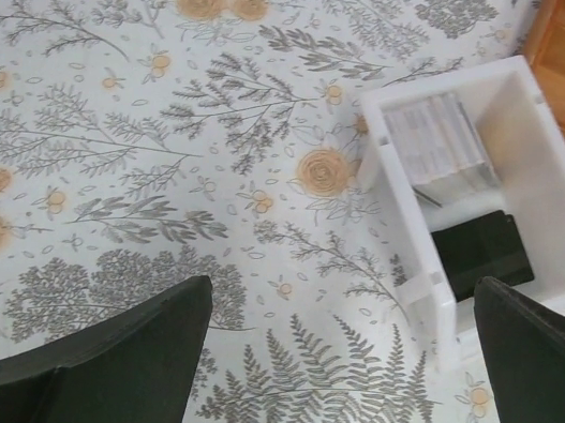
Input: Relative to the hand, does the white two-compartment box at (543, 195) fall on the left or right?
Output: right
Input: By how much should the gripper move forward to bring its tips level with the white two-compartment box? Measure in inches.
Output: 5.5 in
